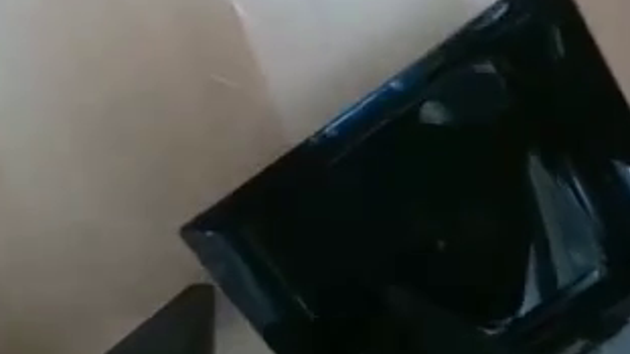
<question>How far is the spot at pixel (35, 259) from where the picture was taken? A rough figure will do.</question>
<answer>Roughly 10 centimeters</answer>
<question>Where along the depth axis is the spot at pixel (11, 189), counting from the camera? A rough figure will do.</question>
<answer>Roughly 10 centimeters</answer>
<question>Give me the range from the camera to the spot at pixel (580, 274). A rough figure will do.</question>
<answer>Roughly 11 centimeters</answer>
